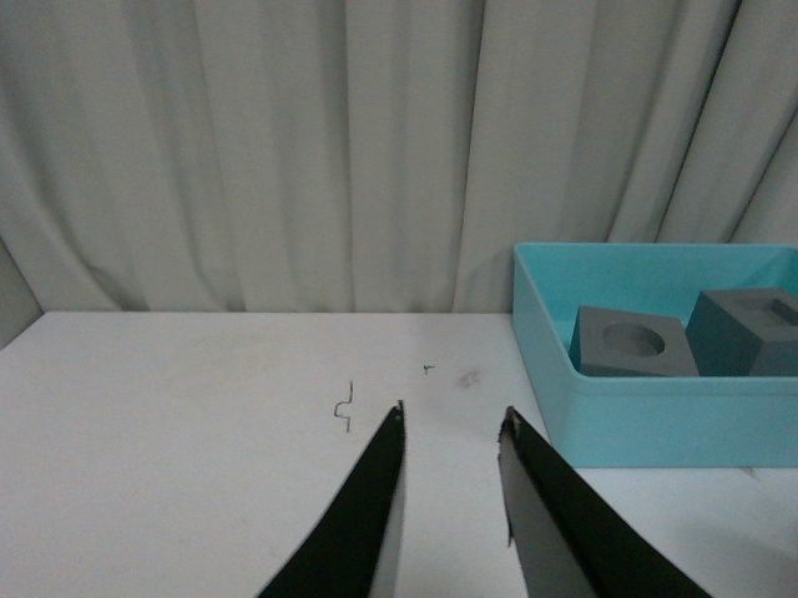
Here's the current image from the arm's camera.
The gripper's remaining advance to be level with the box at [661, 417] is 20.3 centimetres.
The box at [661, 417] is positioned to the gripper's right.
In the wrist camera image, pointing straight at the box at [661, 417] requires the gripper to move down.
